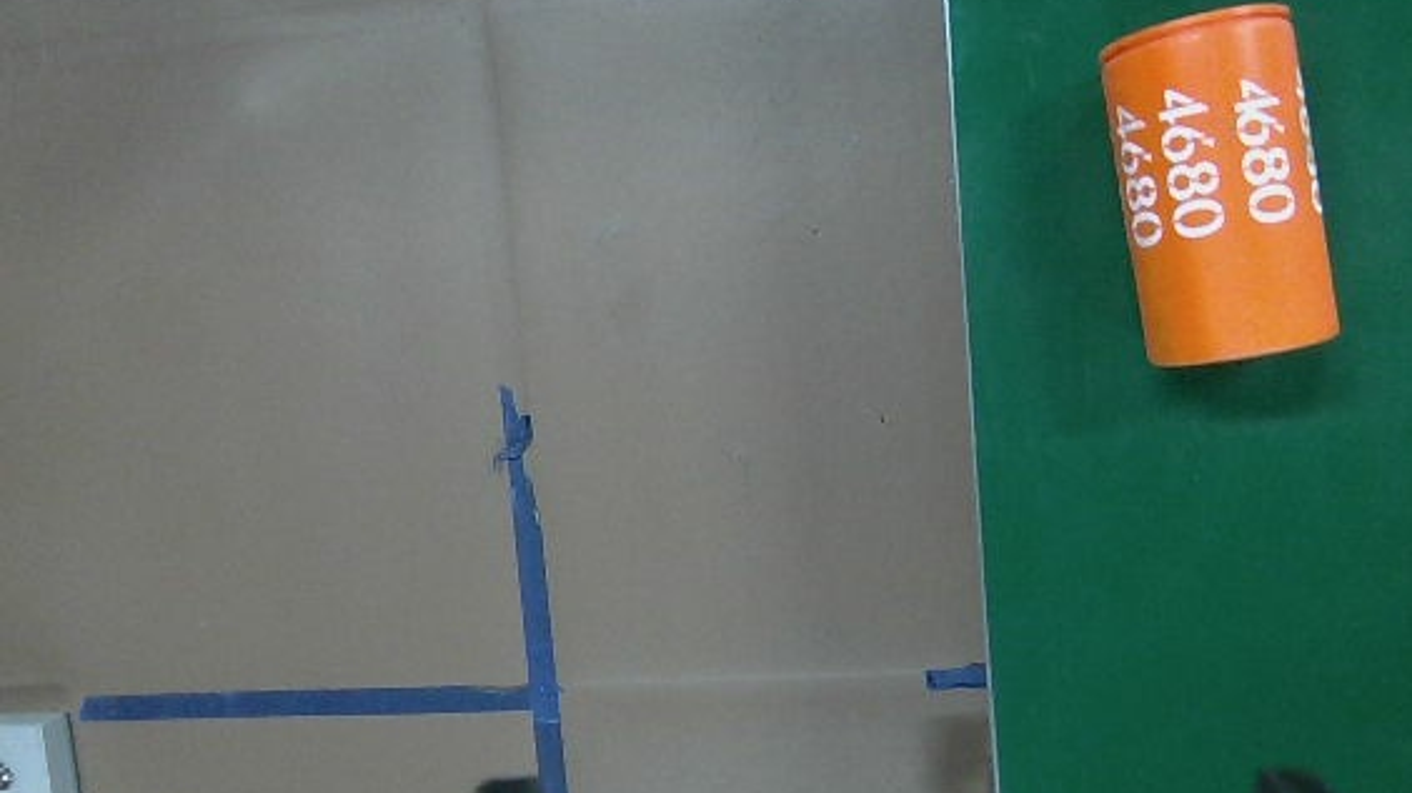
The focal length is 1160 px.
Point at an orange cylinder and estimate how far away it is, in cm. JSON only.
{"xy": [1205, 88], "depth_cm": 27.5}
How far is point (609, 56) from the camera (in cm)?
39.5
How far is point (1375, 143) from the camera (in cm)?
29.9
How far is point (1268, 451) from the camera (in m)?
0.309
